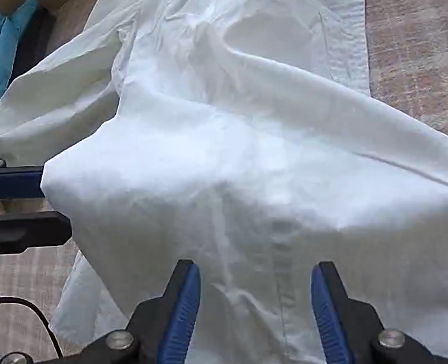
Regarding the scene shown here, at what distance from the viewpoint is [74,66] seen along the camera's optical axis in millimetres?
349

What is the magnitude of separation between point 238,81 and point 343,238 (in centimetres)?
10.3

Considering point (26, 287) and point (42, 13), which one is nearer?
point (26, 287)

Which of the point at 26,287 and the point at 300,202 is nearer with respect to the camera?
the point at 300,202

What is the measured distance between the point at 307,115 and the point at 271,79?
1.10 inches

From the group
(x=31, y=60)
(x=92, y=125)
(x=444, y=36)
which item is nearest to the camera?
(x=444, y=36)

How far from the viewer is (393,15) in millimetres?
235

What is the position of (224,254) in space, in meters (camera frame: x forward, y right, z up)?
(0.170, 0.000, -0.034)

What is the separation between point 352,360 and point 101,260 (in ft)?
0.475

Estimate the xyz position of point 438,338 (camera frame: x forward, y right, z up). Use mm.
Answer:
(153, 109, -83)

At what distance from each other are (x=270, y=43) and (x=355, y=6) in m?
0.095

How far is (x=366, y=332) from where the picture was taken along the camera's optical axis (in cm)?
8.1

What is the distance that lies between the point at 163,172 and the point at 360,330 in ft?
0.383

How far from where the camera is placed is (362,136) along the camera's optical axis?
0.554ft

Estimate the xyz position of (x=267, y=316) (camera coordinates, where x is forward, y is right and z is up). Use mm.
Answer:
(177, 21, -69)

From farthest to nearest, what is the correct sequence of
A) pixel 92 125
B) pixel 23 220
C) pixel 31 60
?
1. pixel 31 60
2. pixel 92 125
3. pixel 23 220

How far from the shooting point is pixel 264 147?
17.9cm

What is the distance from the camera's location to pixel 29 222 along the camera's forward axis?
159 millimetres

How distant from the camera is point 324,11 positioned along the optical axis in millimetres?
256

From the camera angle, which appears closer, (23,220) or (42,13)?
(23,220)

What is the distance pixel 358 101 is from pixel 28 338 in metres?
0.412

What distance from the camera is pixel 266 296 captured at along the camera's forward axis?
17.4cm

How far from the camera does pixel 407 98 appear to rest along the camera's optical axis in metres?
0.212
